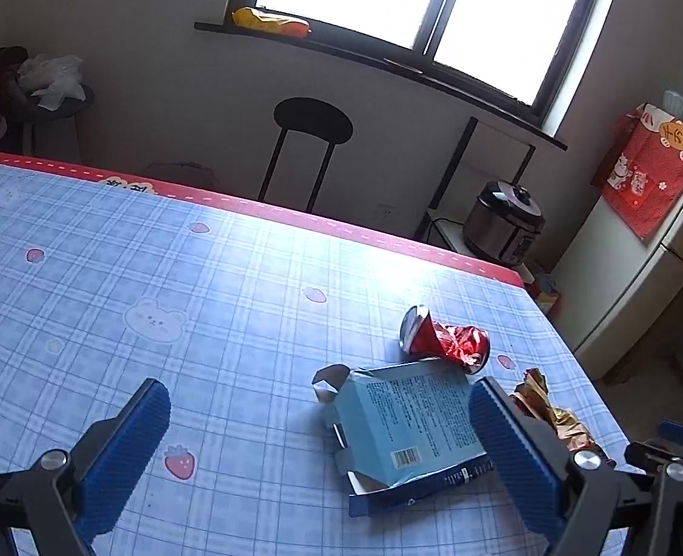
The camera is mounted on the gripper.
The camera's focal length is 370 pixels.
Who's closer to the camera, pixel (483, 64) or pixel (224, 102)? Answer in JSON.
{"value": "pixel (224, 102)"}
Please compute the straight-line distance between pixel (368, 426) and pixel (77, 151). Measure in centimeters. A rough figure will do. Answer in JSON.
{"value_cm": 127}
Give me the direct distance from pixel (483, 64) to pixel (209, 331). Measure in centimeters. A rough figure will do. Answer in JSON.
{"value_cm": 153}
Say whether pixel (77, 151) is located less than 230 cm from the camera that shot this. Answer in JSON.
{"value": true}
in the picture how much farther away pixel (368, 426) is than pixel (148, 514)
Measure in centimeters. A rough figure will do. Answer in JSON.
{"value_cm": 9}
Which of these is closer to the viewer: pixel (33, 396) or pixel (209, 331)? Answer in JSON.
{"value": "pixel (33, 396)"}
Distance, pixel (224, 102) to pixel (148, 514)? Measure in centimeters. A rough figure will do. Answer in JSON.
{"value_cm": 120}
